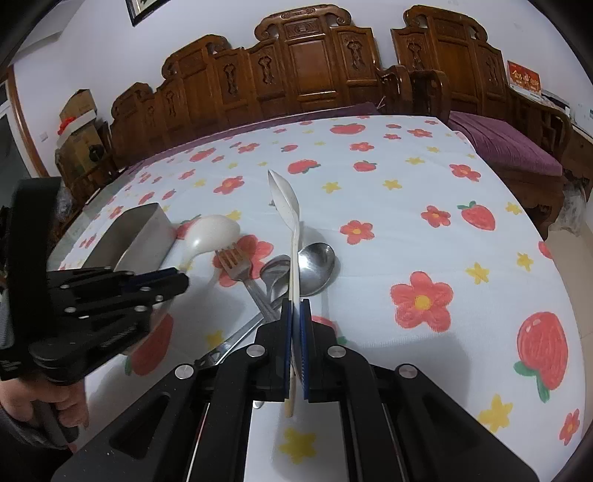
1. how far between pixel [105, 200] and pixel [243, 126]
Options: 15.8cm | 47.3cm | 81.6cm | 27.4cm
81.6cm
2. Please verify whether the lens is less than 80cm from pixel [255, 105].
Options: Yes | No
No
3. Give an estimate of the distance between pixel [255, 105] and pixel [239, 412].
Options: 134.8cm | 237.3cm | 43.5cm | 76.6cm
134.8cm
